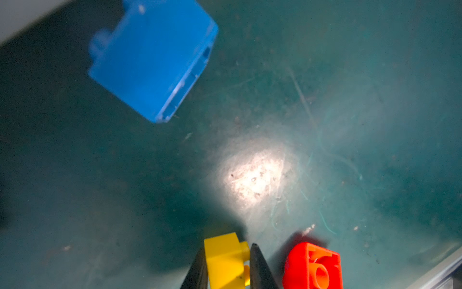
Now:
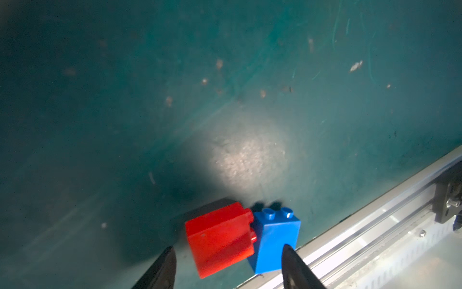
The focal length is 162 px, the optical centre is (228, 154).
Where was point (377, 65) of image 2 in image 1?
[335, 221]
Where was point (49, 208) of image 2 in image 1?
out of view
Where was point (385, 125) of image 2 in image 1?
[360, 260]
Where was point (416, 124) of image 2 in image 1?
[403, 245]
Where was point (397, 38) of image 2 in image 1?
[354, 192]
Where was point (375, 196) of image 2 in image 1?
out of view
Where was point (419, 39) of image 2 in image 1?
[383, 181]
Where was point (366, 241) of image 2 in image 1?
out of view
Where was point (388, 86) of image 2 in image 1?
[355, 230]
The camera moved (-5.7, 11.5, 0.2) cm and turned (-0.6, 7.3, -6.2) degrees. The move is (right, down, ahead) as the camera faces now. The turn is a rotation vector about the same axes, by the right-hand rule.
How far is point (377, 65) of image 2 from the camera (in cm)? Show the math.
Same point in image 1: (335, 221)
Lens distortion: small, but non-square pixels can throw off triangulation
Estimated depth: about 12.4 cm
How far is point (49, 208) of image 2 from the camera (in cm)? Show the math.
Same point in image 1: out of view, so can't triangulate
Estimated depth: about 8.1 cm
